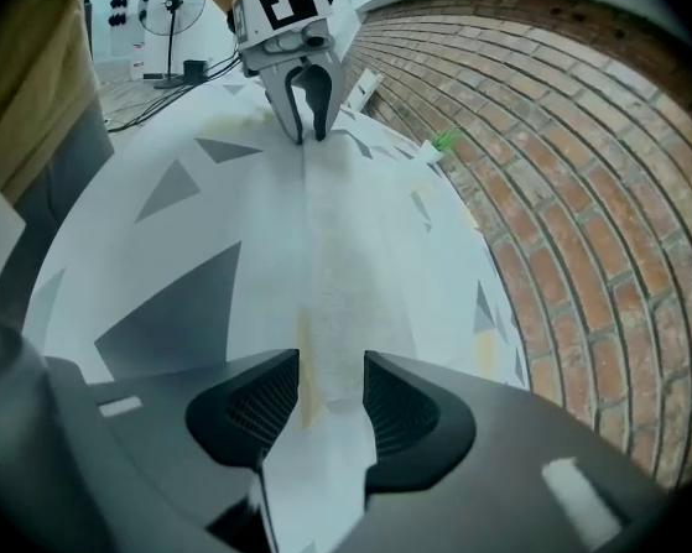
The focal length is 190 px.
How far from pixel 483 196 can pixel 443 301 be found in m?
0.330

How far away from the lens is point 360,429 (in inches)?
4.23

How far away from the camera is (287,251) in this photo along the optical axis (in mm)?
137

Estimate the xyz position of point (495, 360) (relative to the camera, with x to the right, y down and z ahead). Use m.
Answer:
(0.211, 0.121, 0.215)

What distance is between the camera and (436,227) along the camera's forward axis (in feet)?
0.916

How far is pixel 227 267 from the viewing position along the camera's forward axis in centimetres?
11.0

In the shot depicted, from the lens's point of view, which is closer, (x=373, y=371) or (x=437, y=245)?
(x=373, y=371)

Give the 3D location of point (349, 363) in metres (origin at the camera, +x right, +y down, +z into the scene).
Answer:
(0.003, 0.065, 0.134)

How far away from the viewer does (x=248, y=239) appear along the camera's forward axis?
0.411ft

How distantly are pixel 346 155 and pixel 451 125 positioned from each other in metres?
0.432

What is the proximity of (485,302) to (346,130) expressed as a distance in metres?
0.394

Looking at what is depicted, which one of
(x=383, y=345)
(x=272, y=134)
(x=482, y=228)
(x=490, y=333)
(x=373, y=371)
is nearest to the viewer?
(x=373, y=371)

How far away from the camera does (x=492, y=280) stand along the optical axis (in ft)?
1.017

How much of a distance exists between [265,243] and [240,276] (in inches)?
1.29

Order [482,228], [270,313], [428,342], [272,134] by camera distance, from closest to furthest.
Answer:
[270,313], [428,342], [272,134], [482,228]

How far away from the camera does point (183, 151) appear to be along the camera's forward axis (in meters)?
0.122

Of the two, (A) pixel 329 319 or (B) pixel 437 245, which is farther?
(B) pixel 437 245

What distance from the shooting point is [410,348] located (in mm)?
152

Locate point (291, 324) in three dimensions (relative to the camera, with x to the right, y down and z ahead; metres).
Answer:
(-0.035, 0.032, 0.117)

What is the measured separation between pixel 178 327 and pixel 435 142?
24.23 inches

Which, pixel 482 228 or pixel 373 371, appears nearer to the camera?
pixel 373 371

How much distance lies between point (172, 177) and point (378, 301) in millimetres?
211

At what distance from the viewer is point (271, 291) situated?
0.392 ft
